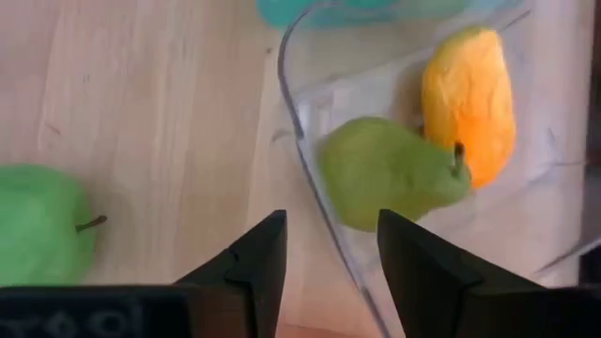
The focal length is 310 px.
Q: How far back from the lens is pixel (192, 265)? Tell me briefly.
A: 21 cm, roughly.
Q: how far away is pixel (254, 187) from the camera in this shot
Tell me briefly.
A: Estimated at 21 cm.
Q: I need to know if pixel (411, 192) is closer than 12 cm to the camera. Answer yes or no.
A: no
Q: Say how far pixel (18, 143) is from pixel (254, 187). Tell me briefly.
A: About 15 cm, straight-line.
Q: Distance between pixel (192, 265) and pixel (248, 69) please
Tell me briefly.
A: Estimated: 14 cm.
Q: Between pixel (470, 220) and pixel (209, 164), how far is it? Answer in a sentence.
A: The distance is about 21 cm.
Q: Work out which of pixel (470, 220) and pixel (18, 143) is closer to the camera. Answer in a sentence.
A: Pixel (18, 143) is nearer.
